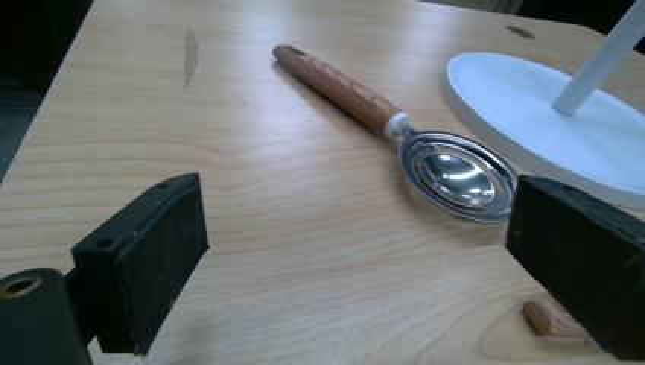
hey which is further back, the spot at (x=478, y=347) or the spot at (x=321, y=193)
Tell me briefly.
The spot at (x=321, y=193), I'd say.
What's the range from the camera to the spot at (x=311, y=152)? Round it. Answer in a sentence.
I'd say 19 centimetres.
Where along the depth axis is the spot at (x=122, y=349), counting from the camera? Round it. Tell me briefly.
Roughly 6 centimetres from the viewpoint.
Based on this photo, what's the distance between the spot at (x=478, y=347) and the spot at (x=321, y=193)? Round it. Answer in a sentence.
I get 9 centimetres.
which of the spot at (x=247, y=186) and the spot at (x=60, y=79) does the camera see from farther away
Answer in a sentence.
I'd go with the spot at (x=60, y=79).
Find the distance between the spot at (x=140, y=76) and the camera. Round it. Answer in a sentence.
It's about 21 centimetres away.
